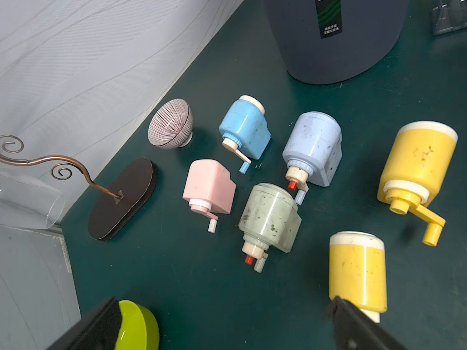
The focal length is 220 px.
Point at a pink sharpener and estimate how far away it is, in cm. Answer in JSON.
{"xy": [210, 187], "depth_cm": 32.1}
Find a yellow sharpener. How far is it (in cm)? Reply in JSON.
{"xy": [423, 146], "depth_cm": 20.3}
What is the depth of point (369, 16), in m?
0.277
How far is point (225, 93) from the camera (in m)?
0.498
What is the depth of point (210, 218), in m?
0.392
